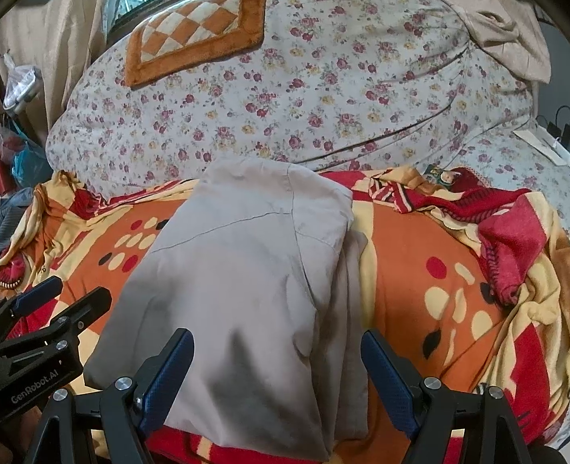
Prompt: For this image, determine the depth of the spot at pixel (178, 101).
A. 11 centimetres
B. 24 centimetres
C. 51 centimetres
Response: C

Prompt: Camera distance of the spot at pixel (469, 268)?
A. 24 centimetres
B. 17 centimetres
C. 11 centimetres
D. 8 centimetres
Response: A

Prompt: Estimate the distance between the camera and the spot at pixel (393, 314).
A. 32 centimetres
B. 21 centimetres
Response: B

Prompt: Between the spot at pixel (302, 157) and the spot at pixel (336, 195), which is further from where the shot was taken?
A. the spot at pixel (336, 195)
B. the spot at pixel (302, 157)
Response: B

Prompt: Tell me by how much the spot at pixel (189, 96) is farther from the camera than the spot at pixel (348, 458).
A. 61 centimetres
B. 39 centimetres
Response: B

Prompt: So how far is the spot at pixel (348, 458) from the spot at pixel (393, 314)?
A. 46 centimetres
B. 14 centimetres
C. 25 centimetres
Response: B

